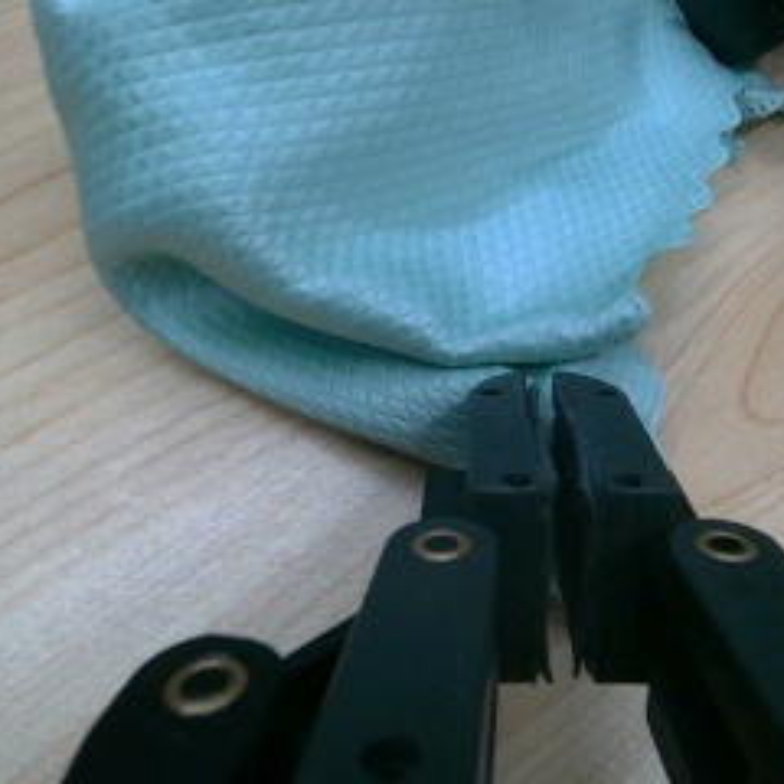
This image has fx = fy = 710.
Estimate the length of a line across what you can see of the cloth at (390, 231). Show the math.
Real span ~ 9.9 cm
Endpoints: (86, 231), (687, 231)
Span in the image = 687 - 86 = 601 px
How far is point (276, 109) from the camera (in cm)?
8.7
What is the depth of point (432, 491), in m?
0.084
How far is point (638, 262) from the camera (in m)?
0.118
